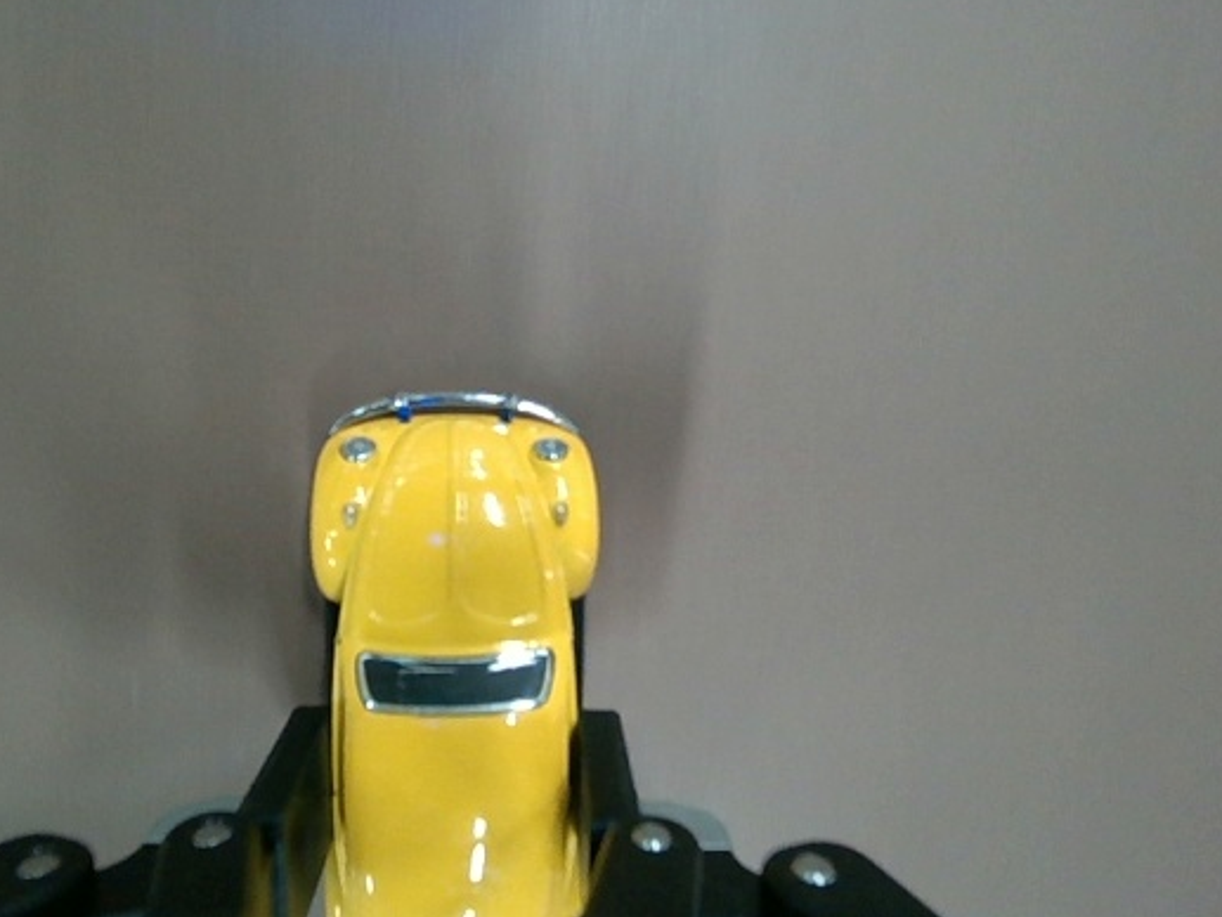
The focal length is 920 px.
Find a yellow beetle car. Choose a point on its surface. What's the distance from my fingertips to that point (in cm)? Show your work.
Where the fingertips would meet: at (461, 762), depth ≈ 16.4 cm
Yellow beetle car: at (455, 502), depth ≈ 13.4 cm
Ahead = object depth - fingertip depth = 13.4 - 16.4 = -3.0 cm
Right of the fingertips ≈ 0.1 cm
Down from the fingertips ≈ -4.9 cm
Total distance = sqrt(ahead^2 + right^2 + down^2) = sqrt((-3.0)^2 + 0.1^2 + (-4.9)^2) = 5.7 cm
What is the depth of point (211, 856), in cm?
11.2
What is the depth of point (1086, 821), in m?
0.183
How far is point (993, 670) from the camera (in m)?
0.177
